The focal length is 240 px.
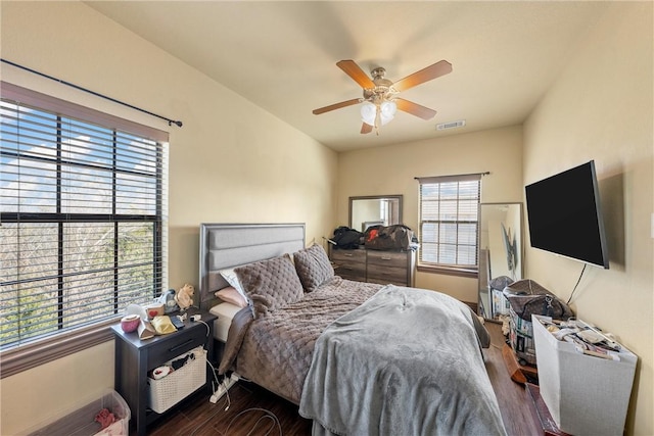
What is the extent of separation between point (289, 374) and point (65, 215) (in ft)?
5.77

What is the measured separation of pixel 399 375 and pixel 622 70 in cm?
220

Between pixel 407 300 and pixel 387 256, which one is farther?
pixel 387 256

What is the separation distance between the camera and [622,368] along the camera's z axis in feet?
4.11

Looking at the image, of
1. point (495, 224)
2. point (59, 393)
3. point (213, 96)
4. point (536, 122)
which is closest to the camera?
point (59, 393)

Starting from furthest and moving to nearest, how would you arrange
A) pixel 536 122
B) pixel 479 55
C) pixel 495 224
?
1. pixel 495 224
2. pixel 536 122
3. pixel 479 55

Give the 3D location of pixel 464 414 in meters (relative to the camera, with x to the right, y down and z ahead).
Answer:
(0.63, 0.91, 1.09)

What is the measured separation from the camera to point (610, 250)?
4.99 feet

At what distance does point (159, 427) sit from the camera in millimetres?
1579

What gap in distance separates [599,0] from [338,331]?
8.65ft

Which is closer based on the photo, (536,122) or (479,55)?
(479,55)

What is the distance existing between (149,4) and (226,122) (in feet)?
3.41

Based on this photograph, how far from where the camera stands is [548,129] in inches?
97.0

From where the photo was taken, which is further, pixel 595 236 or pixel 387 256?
pixel 387 256

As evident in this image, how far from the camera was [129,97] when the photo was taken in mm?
1764

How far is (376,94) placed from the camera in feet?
6.52

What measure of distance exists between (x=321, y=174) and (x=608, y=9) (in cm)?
337

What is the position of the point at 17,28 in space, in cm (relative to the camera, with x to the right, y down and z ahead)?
(-171, -105, 131)

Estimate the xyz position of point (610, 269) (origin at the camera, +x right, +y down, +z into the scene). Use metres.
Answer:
(1.81, 0.33, 1.51)

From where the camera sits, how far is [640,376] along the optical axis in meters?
1.24

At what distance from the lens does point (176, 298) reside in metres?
1.96

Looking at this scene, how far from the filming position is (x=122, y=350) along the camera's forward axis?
1.64m

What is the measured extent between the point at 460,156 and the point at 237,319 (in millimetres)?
3763
